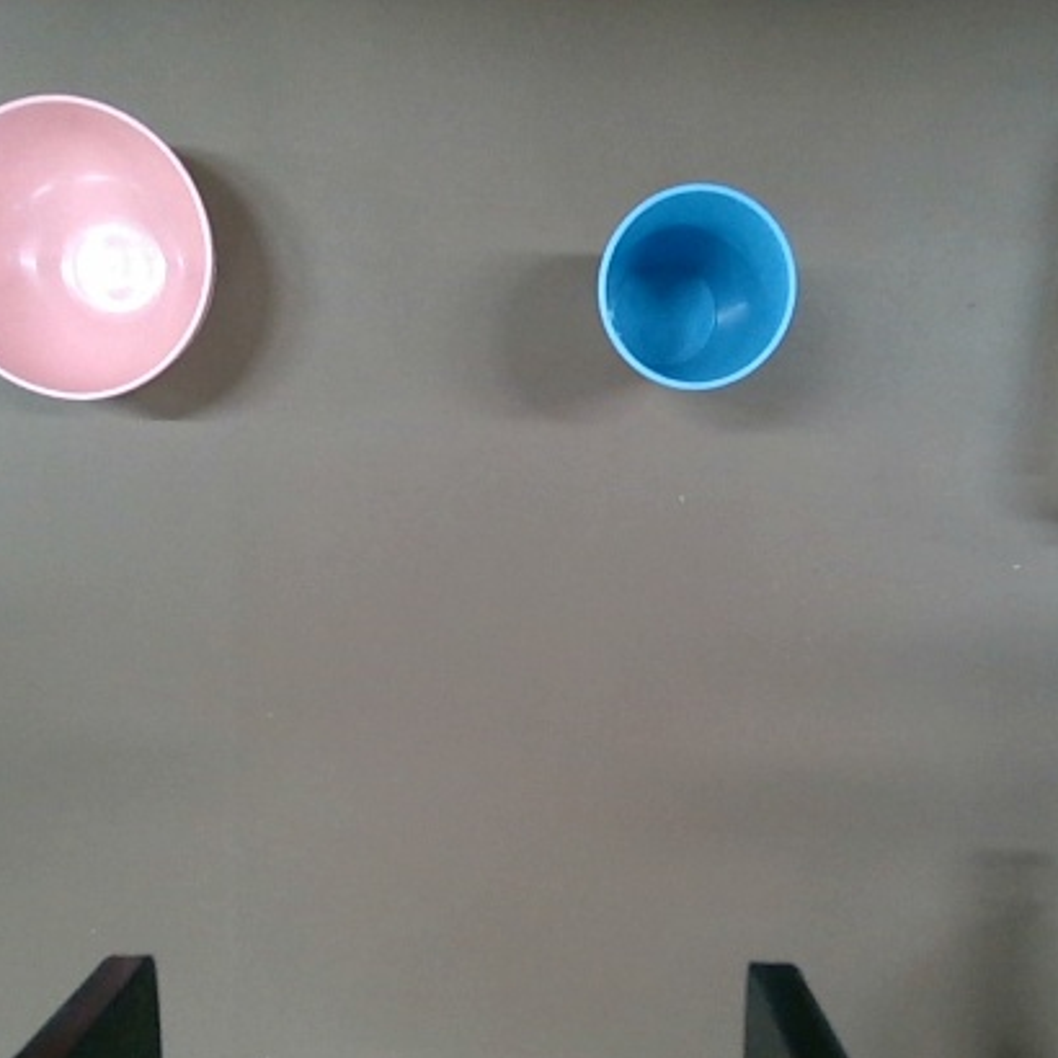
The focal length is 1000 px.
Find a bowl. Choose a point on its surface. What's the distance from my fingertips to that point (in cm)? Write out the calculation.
Where the fingertips would meet: pixel (462, 984), depth ≈ 16.4 cm
Bowl: pixel (65, 218), depth ≈ 49.6 cm
Forward = object depth - fingertip depth = 49.6 - 16.4 = 33.2 cm
Right of the fingertips ≈ -22.0 cm
Down from the fingertips ≈ -26.1 cm
Distance = sqrt(forward^2 + right^2 + down^2) = sqrt(33.2^2 + (-22.0)^2 + (-26.1)^2) = 47.6 cm
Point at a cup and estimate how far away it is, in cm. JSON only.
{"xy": [695, 267], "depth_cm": 49.8}
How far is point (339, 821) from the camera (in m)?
0.573
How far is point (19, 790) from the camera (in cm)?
57.0
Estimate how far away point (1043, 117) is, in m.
0.498
